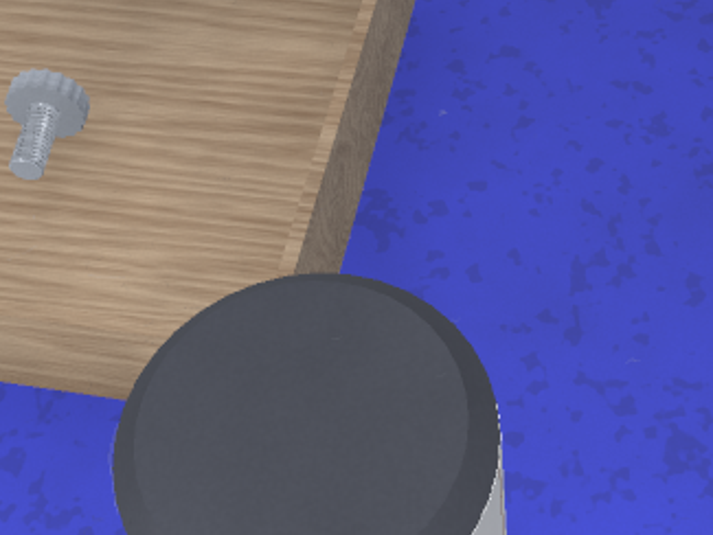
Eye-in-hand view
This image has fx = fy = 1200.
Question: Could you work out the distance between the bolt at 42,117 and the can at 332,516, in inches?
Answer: Around 9.3 in, point to point.

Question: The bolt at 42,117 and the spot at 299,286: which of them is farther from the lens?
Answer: The bolt at 42,117 is further.

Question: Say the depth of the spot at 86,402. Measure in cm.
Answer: Somewhere near 32.2 cm.

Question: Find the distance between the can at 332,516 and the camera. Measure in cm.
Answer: Somewhere near 15.3 cm.

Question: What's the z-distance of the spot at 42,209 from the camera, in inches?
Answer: Close to 14.1 in.

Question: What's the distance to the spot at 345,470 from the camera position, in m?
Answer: Approximately 0.156 m.

